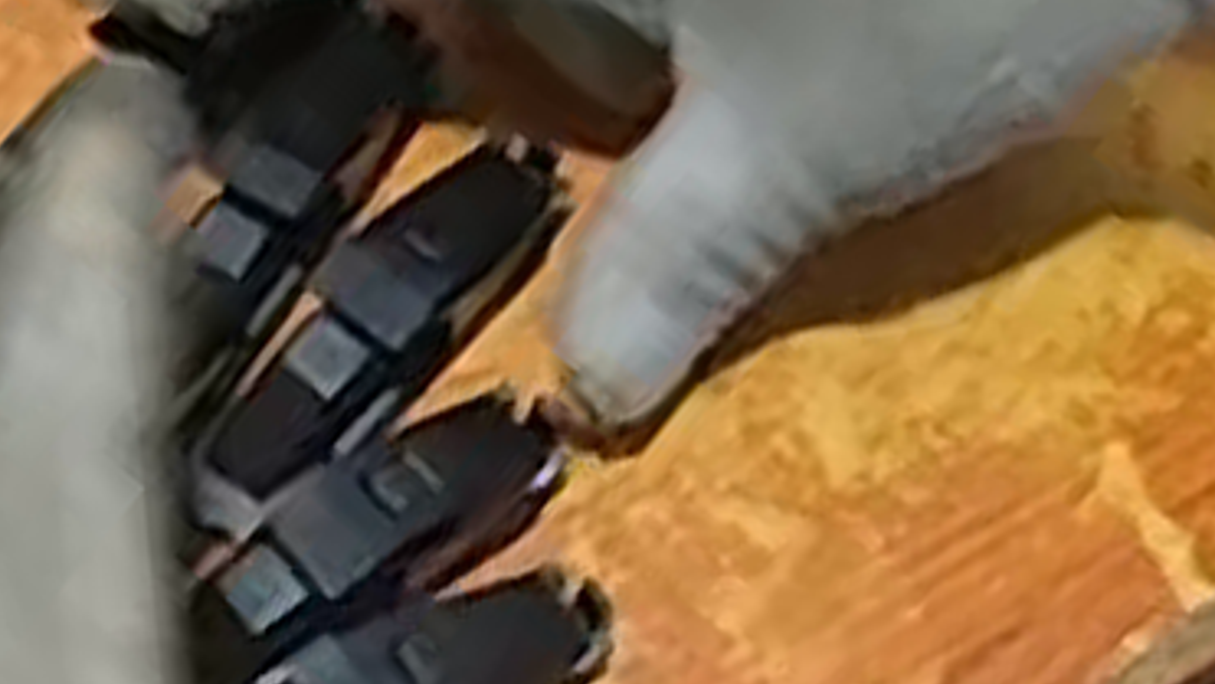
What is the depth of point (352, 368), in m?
0.37
